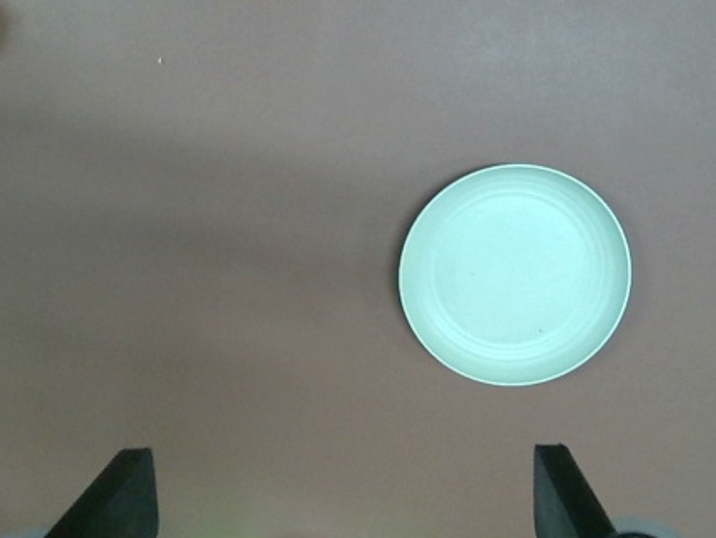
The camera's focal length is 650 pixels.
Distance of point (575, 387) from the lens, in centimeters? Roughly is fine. 66
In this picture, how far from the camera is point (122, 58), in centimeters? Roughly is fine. 63
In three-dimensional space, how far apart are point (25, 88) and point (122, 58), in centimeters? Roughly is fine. 11
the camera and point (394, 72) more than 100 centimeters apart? No.
